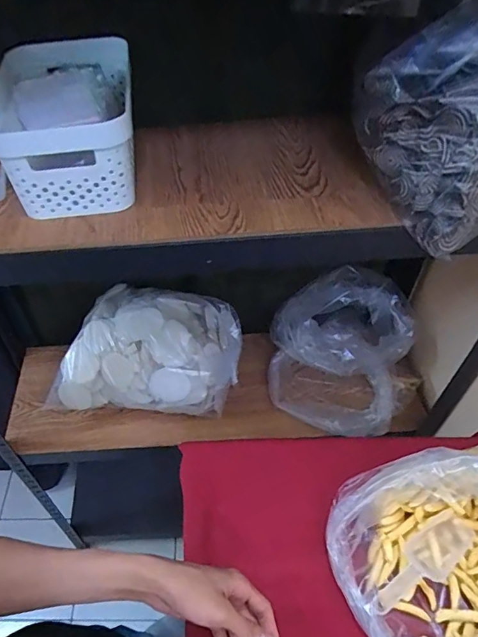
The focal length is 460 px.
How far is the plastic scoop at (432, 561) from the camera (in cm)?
56.0
